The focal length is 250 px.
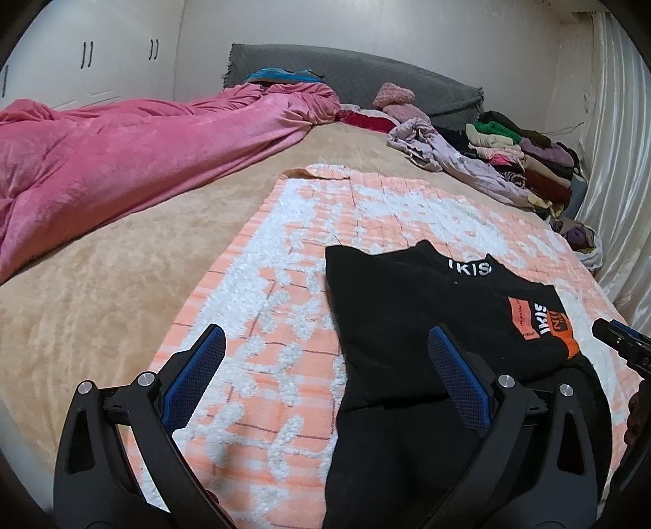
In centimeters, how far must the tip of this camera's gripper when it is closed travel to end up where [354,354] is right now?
7.7

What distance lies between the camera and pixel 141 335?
0.583 ft

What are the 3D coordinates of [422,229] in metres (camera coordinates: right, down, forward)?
(0.170, -0.053, 0.417)

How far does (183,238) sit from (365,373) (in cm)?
28.3

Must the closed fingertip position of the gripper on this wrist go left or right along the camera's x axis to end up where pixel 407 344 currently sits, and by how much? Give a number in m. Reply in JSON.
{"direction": "right", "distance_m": 0.067}

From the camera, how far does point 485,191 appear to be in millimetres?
774

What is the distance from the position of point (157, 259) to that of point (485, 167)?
1.538 metres

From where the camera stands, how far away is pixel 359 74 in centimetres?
156.0

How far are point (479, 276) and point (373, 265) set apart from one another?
7.23 inches

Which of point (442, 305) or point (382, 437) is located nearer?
point (382, 437)

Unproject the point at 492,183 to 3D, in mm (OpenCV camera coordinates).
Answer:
(630, -287, 760)

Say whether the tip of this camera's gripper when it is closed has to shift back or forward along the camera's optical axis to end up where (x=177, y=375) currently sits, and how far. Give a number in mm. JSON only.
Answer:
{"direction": "back", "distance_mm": 62}

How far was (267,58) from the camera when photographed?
5.015 ft

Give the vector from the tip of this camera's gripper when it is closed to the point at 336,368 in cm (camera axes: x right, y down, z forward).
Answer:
(0.9, 5.6, 6.5)

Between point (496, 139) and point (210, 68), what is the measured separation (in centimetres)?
254.7

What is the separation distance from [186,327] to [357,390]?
0.157 meters

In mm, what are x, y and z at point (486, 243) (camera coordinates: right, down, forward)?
(327, -33, 432)

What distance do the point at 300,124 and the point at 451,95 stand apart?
5.062ft

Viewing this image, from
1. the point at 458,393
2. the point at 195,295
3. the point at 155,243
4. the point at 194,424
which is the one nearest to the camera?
the point at 458,393

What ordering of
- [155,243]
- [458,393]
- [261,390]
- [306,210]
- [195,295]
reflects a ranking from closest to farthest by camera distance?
[458,393] → [261,390] → [195,295] → [155,243] → [306,210]

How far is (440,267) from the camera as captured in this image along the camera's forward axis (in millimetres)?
304

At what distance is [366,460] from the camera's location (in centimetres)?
12.5

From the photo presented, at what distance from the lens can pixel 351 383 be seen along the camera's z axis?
0.171 m

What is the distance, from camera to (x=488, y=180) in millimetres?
777

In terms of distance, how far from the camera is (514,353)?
19.9 cm

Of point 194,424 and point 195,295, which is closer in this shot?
point 194,424

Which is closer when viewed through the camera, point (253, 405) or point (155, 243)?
point (253, 405)
